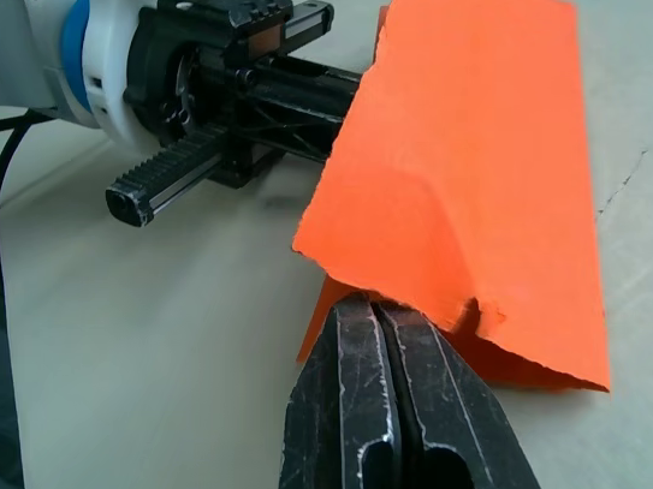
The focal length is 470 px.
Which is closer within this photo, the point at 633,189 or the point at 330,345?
the point at 330,345

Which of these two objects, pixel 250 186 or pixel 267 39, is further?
pixel 250 186

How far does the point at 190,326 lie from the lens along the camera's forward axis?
17.3 cm

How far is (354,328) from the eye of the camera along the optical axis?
75 millimetres

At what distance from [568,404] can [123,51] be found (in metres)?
0.17

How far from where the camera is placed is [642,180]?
14.3 centimetres

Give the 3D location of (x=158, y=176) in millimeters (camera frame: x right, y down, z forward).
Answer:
(-50, -20, 141)

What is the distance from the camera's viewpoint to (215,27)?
0.492ft

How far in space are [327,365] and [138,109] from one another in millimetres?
136

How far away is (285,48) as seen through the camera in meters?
0.18

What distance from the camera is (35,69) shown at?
0.18 metres

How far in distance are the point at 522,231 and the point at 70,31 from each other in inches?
6.48

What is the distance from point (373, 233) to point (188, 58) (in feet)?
0.34

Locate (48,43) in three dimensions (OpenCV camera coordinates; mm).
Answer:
(-101, -73, 172)

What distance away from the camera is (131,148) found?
0.18 m

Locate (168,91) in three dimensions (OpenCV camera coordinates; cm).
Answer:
(-5.4, -5.2, 16.2)

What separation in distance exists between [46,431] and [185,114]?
12.4cm

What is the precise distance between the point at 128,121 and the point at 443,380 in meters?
0.15

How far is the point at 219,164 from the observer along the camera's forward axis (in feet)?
0.55

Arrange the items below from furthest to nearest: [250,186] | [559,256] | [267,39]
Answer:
1. [250,186]
2. [267,39]
3. [559,256]

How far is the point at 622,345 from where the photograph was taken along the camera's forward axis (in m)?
0.11

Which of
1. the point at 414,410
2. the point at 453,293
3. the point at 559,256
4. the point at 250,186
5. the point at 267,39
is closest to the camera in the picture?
the point at 414,410
